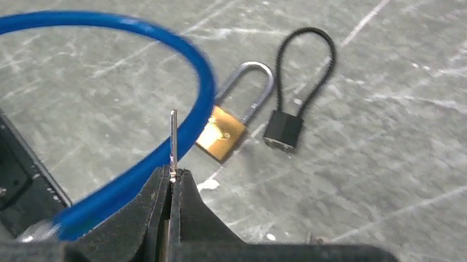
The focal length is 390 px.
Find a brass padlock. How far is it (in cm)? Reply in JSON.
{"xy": [224, 131], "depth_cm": 40.7}
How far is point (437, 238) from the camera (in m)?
0.345
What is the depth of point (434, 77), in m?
0.385
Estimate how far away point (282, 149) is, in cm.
40.0
